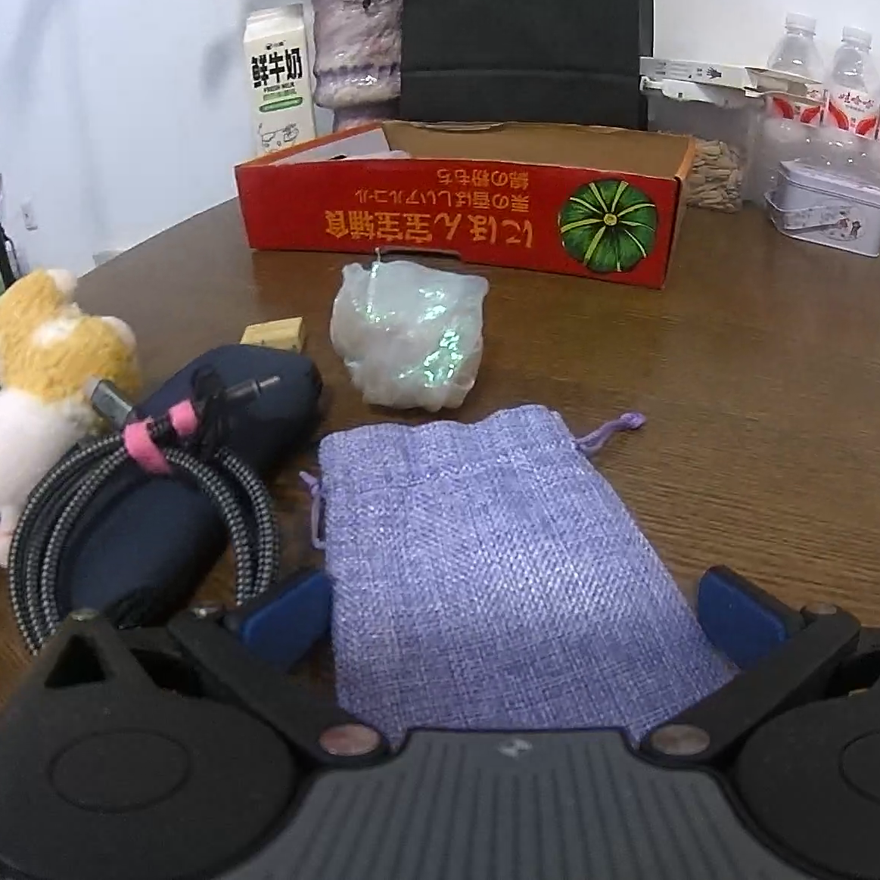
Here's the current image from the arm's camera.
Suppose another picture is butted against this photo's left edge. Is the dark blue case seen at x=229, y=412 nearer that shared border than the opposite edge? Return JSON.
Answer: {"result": "yes"}
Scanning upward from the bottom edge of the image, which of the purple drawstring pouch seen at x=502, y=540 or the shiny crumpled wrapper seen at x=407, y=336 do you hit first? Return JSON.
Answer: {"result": "the purple drawstring pouch"}
